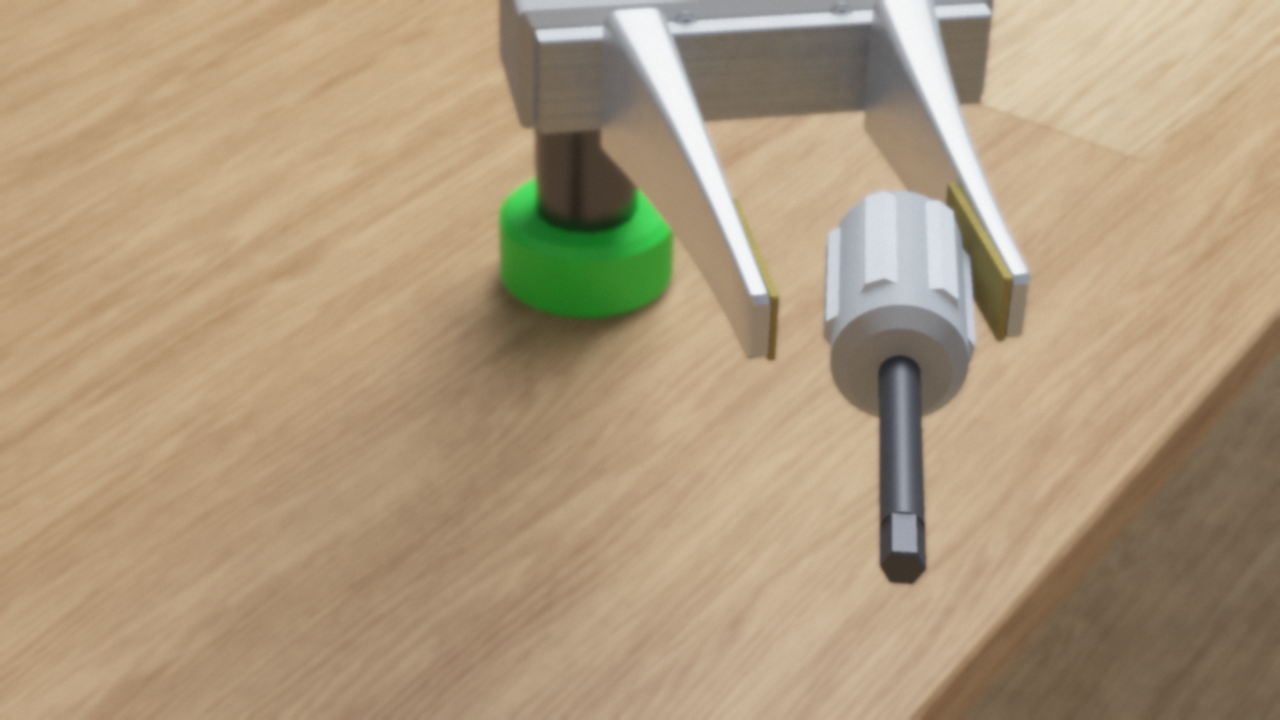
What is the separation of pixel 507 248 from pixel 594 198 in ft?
0.150

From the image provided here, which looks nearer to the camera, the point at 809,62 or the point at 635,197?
the point at 809,62

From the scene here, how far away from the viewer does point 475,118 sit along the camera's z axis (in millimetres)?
1142

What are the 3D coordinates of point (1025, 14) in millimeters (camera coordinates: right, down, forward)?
(203, -182, 1243)

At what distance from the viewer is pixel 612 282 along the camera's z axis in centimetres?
98.4

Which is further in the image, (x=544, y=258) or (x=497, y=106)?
(x=497, y=106)

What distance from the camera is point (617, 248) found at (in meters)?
0.979

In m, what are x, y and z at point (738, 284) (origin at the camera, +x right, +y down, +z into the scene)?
(0.018, -0.014, 0.422)

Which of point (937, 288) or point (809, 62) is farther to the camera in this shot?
point (809, 62)

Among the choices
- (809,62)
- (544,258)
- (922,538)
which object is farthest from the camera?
(544,258)

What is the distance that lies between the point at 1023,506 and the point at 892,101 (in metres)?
0.428

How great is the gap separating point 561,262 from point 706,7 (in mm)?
480

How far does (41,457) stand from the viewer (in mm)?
911

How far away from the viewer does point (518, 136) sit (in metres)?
1.128

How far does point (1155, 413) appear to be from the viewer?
945mm

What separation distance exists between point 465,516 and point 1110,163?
1.305ft

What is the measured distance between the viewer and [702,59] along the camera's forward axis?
499mm

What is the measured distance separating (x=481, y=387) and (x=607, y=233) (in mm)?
88

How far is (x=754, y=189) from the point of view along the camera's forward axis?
108.9 cm

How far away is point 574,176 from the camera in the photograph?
0.972m

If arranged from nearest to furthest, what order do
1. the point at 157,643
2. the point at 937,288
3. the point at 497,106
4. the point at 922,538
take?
the point at 922,538 → the point at 937,288 → the point at 157,643 → the point at 497,106

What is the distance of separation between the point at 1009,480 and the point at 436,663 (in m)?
0.239

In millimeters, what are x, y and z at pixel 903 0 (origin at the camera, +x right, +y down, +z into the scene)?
(56, -76, 497)
